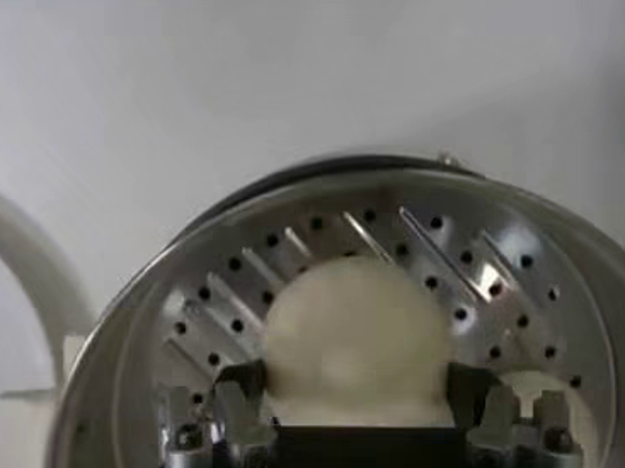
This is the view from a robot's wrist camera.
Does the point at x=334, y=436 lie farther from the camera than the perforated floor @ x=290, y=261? Nope
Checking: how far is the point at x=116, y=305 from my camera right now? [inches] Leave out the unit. 8.7
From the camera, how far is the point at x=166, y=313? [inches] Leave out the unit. 11.5
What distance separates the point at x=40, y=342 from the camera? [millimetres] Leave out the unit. 424
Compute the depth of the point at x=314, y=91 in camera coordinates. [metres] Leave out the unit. 0.422
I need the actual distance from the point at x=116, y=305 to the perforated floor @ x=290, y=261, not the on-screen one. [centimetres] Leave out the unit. 9.7
